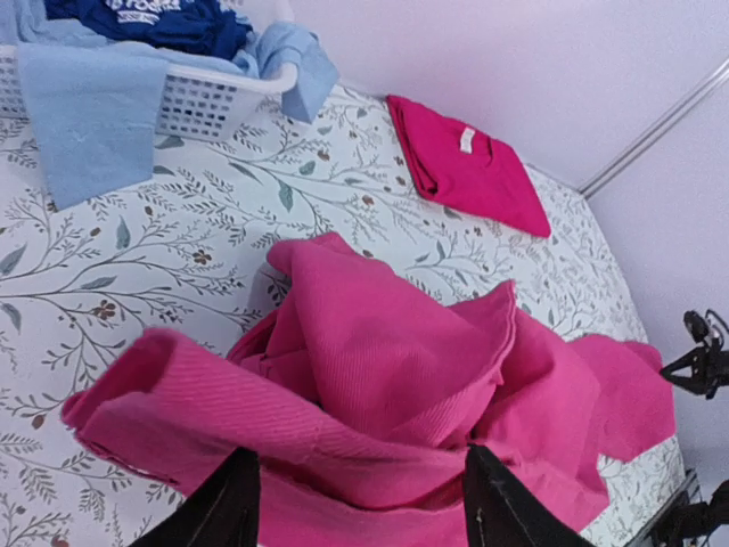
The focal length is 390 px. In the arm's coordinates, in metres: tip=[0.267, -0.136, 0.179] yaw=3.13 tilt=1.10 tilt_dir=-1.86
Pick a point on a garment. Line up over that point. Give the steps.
Garment: pixel (287, 42)
Going straight down, the gripper lands at: (239, 477)
Gap right in the picture ≈ -0.041 m (measured parallel to the ground, though from here the point appears right of the landing spot)
Gap up in the picture ≈ 0.350 m
Picture right, in the arm's axes = (cos(yaw), sin(yaw)) = (cos(3.13), sin(3.13)) = (-1.000, 0.012)
Picture up, in the arm's axes = (-sin(yaw), cos(yaw)) = (-0.012, -1.000)
Move = gap right × picture right + gap up × picture up = -0.041 × (-1.000, 0.012) + 0.350 × (-0.012, -1.000) = (0.037, -0.350) m
Goal = tip + move = (0.267, -0.136) + (0.037, -0.350) = (0.304, -0.486) m
Distance to move = √(0.037² + (-0.350)²) = 0.352 m
Lined up to begin with (within 0.02 m)? 0.352 ≥ 0.02, so no
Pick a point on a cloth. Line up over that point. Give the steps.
Cloth: pixel (92, 101)
Going straight down, the gripper lands at: (239, 477)
Gap right in the picture ≈ -0.172 m
Gap up in the picture ≈ 0.219 m
Picture right, in the arm's axes = (cos(yaw), sin(yaw)) = (cos(3.13), sin(3.13)) = (-1.000, 0.012)
Picture up, in the arm's axes = (-sin(yaw), cos(yaw)) = (-0.012, -1.000)
Move = gap right × picture right + gap up × picture up = -0.172 × (-1.000, 0.012) + 0.219 × (-0.012, -1.000) = (0.169, -0.221) m
Goal = tip + move = (0.267, -0.136) + (0.169, -0.221) = (0.436, -0.357) m
Distance to move = √(0.169² + (-0.221)²) = 0.278 m
Lined up to begin with (within 0.02 m)? 0.278 ≥ 0.02, so no
